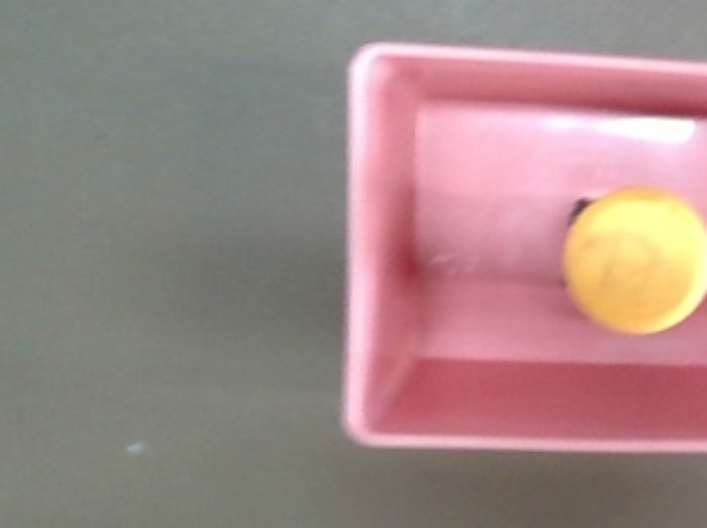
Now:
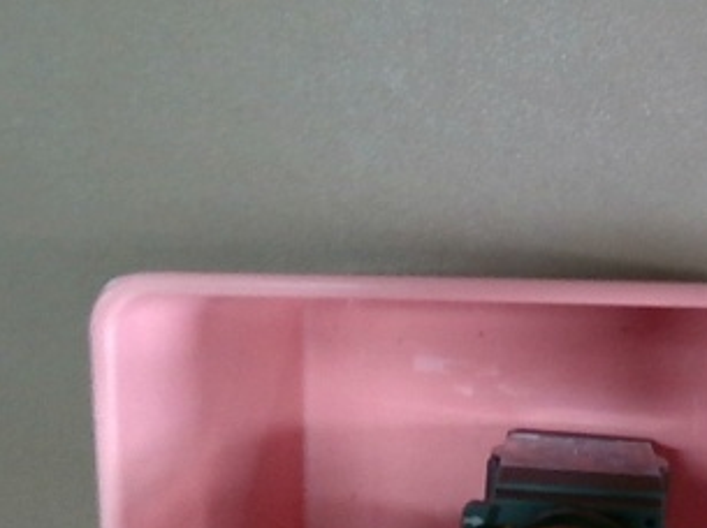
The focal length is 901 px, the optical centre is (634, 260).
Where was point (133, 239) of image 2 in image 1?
[300, 61]
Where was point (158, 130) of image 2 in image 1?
out of view
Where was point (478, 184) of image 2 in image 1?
[536, 32]
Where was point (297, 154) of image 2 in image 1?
[415, 7]
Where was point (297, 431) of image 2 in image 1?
[412, 193]
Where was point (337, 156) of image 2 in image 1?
[442, 9]
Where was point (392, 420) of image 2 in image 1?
[474, 189]
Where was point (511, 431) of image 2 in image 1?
[554, 196]
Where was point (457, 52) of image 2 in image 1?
out of view
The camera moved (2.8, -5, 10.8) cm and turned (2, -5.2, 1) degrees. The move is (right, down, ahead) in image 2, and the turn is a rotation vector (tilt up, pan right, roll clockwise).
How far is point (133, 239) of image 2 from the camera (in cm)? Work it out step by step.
Match in image 1: (300, 61)
Lens distortion: small
Without the rotation = (300, 61) rotated by (-2, 5.2, -1) degrees = (389, 104)
Disparity in x = 389 - 133 = 256 px
Pixels from centre = 389 - 634 = -245 px
Depth = (focal length × move right - pixels from centre × move ahead) / disparity = (901 × 2.8 - (-245) × 10.8) / 256 = (2522.8 - (-2646)) / 256 = 5168.8 / 256 = 20.2 cm
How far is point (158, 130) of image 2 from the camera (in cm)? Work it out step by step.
Match in image 1: out of view, so can't triangulate
Estimated depth ≈ 20.0 cm
